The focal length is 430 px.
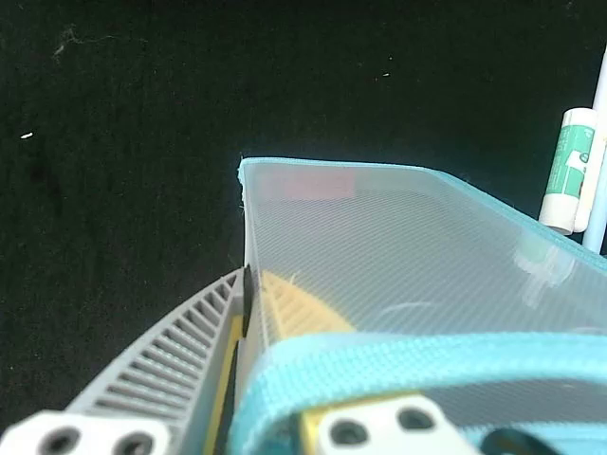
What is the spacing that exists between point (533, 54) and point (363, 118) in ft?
0.41

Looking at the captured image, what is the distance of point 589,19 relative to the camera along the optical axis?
29.9cm

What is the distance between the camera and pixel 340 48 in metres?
0.33

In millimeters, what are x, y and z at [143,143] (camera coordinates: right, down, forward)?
(-119, -62, 344)

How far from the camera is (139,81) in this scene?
34.0 centimetres

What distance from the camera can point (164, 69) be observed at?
13.44 inches

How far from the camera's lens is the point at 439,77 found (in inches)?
12.74

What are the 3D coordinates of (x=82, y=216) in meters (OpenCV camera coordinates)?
(-0.167, -0.004, 0.344)

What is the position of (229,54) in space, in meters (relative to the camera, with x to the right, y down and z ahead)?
(-0.051, -0.132, 0.341)

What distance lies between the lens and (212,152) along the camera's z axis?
345 mm

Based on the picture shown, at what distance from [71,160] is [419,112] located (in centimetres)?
27.1

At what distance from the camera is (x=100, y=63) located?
1.129 ft

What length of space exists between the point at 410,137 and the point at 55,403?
13.56 inches

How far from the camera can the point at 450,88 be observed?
0.32 meters

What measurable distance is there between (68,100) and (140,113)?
0.06 metres

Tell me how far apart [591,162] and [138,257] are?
32.5 centimetres

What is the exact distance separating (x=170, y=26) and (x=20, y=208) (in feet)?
0.61

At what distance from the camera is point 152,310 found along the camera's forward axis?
0.34 metres
